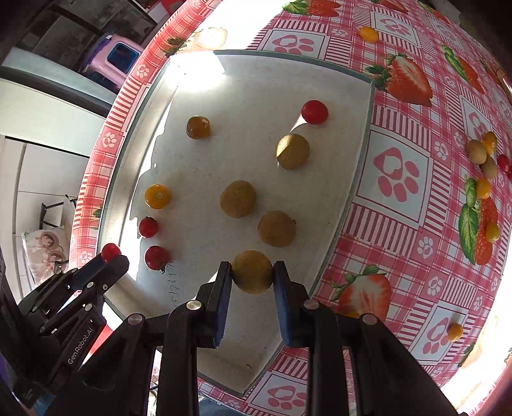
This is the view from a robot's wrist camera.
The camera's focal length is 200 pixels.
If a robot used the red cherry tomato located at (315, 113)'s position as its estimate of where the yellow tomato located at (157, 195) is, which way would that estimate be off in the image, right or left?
right
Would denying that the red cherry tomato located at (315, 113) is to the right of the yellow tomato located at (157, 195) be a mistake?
yes
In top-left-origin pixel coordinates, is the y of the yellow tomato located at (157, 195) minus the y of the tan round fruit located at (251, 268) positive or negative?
negative
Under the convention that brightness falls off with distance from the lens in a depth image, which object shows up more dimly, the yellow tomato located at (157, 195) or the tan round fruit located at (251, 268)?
the yellow tomato
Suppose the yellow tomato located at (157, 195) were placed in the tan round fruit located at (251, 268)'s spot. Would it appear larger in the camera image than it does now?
yes
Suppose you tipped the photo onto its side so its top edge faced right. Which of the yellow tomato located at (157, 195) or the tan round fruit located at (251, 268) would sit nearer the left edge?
the tan round fruit
